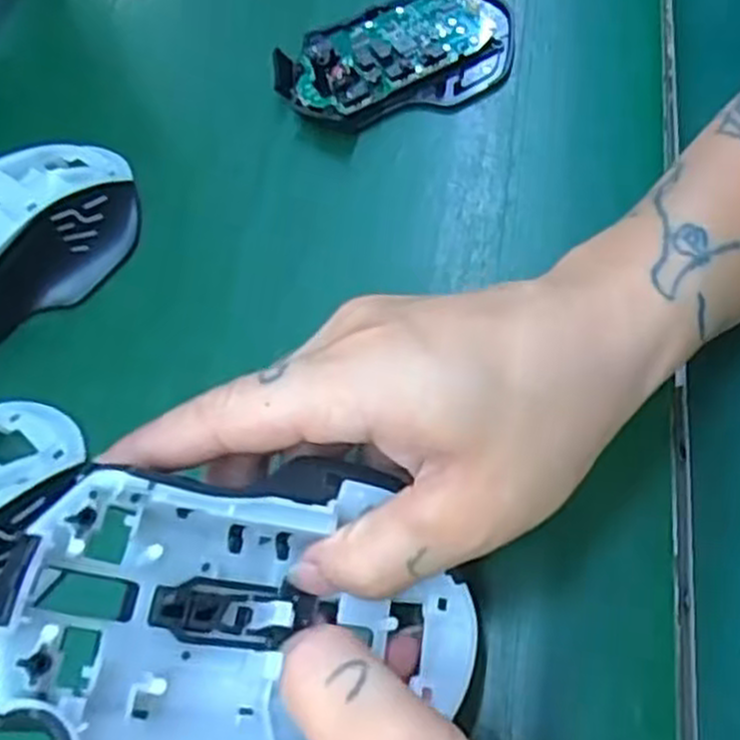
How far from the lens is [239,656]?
236 mm

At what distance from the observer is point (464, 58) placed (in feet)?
1.178

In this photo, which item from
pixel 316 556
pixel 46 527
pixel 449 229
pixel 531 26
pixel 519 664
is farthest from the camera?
pixel 531 26

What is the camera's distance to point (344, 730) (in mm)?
187

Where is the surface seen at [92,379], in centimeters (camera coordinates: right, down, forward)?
(-10.1, 0.2, 32.1)

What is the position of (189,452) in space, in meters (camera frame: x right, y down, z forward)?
(-0.045, 0.020, 0.221)

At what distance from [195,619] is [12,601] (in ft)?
0.164

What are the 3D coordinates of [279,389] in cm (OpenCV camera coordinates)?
(-2.2, 0.4, 21.1)

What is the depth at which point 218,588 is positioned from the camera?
0.238 m

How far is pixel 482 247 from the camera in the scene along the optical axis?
32.4cm

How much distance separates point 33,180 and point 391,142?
144 millimetres

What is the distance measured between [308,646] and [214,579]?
0.045m

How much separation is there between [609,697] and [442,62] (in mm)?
268

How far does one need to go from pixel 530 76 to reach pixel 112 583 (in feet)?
0.900

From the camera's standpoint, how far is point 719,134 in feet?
0.848

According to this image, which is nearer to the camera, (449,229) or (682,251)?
(682,251)

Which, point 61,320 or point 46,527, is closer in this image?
point 46,527

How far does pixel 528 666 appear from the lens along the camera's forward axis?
0.845 ft

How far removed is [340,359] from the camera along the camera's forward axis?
0.209 meters

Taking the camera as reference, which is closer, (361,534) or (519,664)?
(361,534)

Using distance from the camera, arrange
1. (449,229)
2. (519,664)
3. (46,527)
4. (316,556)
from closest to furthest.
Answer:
(46,527), (316,556), (519,664), (449,229)

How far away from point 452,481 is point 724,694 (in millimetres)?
123

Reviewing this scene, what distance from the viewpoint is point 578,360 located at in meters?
0.206
